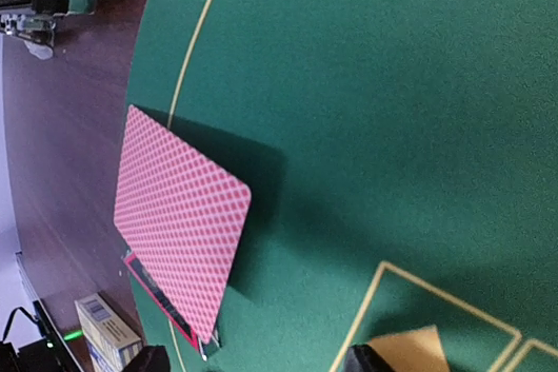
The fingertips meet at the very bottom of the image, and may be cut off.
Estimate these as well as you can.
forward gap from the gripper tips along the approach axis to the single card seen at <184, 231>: 4.2 cm
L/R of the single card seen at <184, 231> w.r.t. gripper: left
